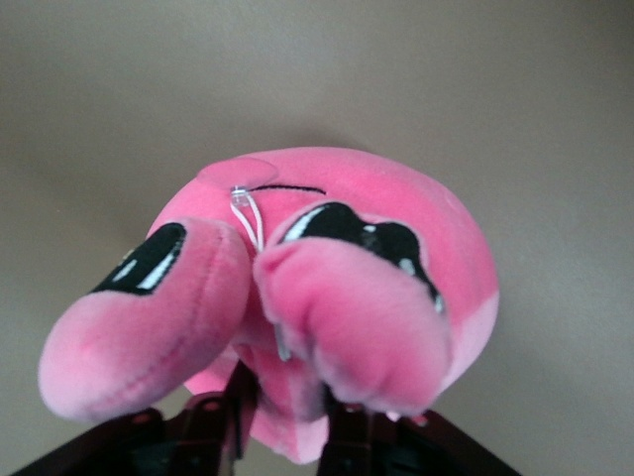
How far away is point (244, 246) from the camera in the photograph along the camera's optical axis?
0.14 metres

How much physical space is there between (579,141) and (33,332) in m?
0.42

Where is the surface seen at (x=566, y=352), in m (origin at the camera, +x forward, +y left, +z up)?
(0.262, -0.170, -0.078)

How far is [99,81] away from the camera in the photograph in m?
0.26

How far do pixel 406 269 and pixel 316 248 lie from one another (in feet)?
0.09

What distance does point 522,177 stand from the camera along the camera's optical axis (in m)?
0.24

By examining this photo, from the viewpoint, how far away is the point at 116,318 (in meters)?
0.10

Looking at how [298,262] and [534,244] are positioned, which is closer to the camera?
[298,262]

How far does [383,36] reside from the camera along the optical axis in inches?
9.19

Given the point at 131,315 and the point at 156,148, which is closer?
the point at 131,315

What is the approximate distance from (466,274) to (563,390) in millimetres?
151

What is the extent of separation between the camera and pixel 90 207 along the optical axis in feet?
0.90

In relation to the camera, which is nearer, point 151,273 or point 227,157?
point 151,273

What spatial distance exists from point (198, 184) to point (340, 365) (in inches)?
4.78

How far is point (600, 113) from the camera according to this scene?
23.0cm

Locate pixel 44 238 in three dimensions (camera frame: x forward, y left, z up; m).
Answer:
(0.284, 0.206, 0.001)

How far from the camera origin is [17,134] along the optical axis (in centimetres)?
27.0

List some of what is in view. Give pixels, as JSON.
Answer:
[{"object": "toy", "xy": [397, 217]}]
